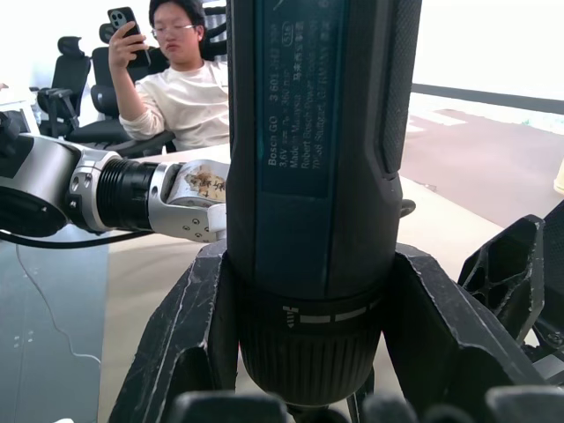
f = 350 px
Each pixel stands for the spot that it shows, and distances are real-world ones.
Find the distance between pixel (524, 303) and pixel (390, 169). 68 mm.
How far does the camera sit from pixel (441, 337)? 60 mm.
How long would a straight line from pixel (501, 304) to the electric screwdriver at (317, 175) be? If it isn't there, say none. 79 mm.
